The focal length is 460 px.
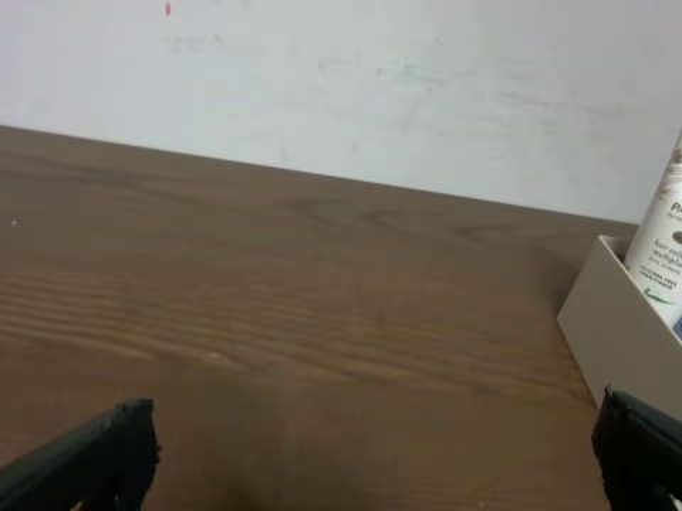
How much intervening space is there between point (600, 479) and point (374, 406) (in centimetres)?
15.0

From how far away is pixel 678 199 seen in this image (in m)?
0.294

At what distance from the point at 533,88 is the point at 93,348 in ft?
1.736

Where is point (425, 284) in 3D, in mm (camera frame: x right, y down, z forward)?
(81, 28, 437)

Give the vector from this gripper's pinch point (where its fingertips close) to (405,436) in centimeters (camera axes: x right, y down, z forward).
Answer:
(3.7, 8.1, 19.6)

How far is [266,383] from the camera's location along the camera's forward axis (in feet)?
1.022

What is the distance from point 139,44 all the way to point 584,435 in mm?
590

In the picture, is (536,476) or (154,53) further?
(154,53)

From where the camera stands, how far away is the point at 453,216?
57.1 centimetres

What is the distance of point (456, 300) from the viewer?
16.62 inches

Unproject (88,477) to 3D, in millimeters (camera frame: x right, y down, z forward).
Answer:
(-41, 36, 76)

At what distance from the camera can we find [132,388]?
0.295 m

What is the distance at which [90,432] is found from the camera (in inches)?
3.10

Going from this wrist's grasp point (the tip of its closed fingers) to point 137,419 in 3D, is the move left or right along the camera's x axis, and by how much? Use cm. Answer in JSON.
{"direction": "left", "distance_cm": 4.4}

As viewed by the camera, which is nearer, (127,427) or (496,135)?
(127,427)

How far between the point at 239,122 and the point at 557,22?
15.39 inches

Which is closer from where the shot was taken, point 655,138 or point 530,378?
point 530,378

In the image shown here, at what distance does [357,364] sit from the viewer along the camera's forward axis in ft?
1.107

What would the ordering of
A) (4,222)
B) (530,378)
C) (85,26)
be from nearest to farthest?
(530,378), (4,222), (85,26)

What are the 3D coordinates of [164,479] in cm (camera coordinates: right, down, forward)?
(-9.4, 11.9, 24.9)

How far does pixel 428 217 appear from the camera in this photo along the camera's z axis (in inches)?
21.89

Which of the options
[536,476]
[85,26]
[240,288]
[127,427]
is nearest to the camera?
[127,427]

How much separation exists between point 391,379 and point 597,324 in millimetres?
167

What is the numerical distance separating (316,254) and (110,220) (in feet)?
0.650

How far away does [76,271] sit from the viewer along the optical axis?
0.381 metres

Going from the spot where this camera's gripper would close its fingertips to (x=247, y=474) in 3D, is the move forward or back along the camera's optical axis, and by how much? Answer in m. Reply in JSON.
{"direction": "forward", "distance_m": 0.161}

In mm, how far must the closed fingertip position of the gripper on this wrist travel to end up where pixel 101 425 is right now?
48
